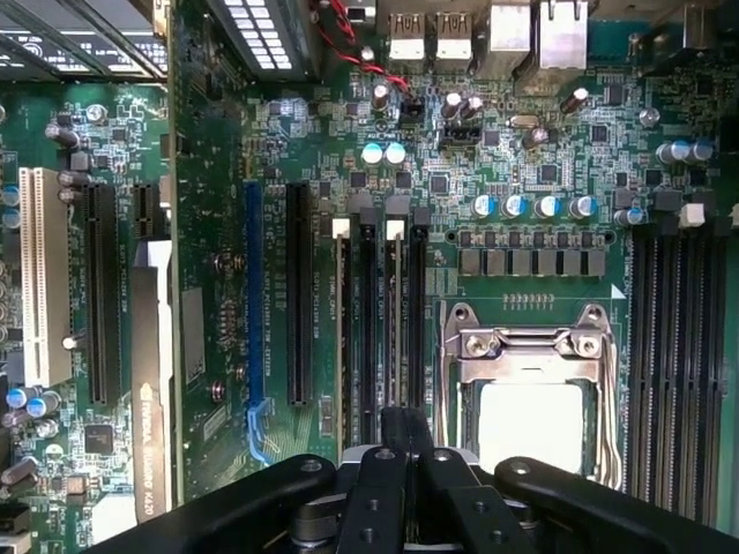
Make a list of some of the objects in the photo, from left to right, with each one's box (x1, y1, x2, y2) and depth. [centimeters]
green computer motherboard: [0, 2, 739, 553], 18.9 cm
white expansion slot: [20, 167, 73, 387], 17.4 cm
black RAM slot: [83, 184, 121, 405], 18.1 cm
black expansion slot: [132, 184, 165, 239], 18.1 cm
blue expansion slot: [244, 181, 273, 465], 18.6 cm
black RAM slot: [285, 184, 313, 406], 18.8 cm
red wire: [318, 0, 409, 91], 16.0 cm
black RAM slot: [337, 238, 354, 447], 18.3 cm
black expansion slot: [358, 209, 379, 444], 18.8 cm
black RAM slot: [383, 240, 400, 405], 18.6 cm
black RAM slot: [408, 225, 428, 409], 18.2 cm
metal CPU socket bracket: [436, 302, 622, 489], 18.7 cm
black RAM slot: [627, 229, 658, 501], 18.6 cm
black RAM slot: [650, 238, 681, 509], 19.0 cm
black RAM slot: [671, 235, 706, 518], 18.7 cm
black RAM slot: [695, 235, 727, 526], 19.0 cm

